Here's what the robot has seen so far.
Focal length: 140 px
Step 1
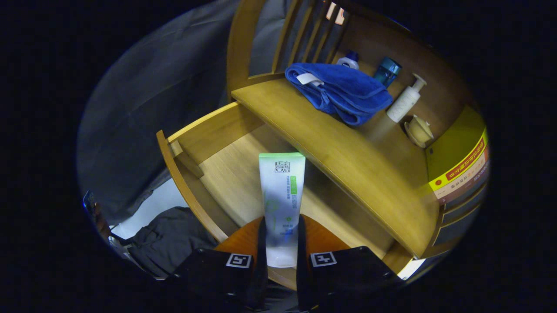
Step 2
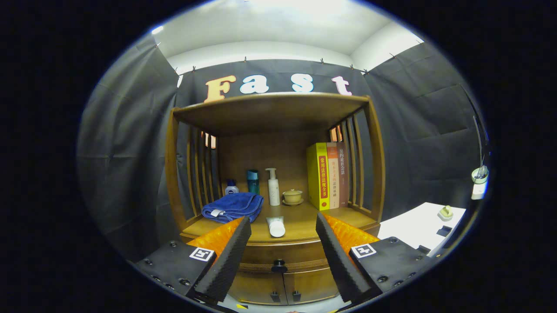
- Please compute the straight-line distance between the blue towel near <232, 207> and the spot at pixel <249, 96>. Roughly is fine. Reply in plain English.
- Estimated: 37 cm.
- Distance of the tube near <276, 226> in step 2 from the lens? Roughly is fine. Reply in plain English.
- It's about 32 cm away.
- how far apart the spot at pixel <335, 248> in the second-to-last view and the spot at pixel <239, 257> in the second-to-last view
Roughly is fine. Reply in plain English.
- Around 6 cm.
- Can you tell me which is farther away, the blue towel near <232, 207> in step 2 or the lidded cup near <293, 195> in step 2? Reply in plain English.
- The lidded cup is further.
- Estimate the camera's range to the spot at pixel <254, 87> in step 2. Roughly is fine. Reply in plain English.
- 111 cm.
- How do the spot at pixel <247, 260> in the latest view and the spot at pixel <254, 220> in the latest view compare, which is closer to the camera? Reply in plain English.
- The spot at pixel <247, 260> in the latest view is the nearer one.
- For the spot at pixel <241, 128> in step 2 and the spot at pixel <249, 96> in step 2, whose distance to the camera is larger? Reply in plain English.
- That's the spot at pixel <241, 128> in step 2.
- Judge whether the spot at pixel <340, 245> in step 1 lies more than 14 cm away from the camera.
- no
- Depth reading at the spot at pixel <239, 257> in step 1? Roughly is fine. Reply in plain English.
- Depth: 6 cm.
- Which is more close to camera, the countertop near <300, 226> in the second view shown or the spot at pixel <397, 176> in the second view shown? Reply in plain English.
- the countertop near <300, 226> in the second view shown
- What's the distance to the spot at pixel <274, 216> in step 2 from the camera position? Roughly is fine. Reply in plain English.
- 46 cm.
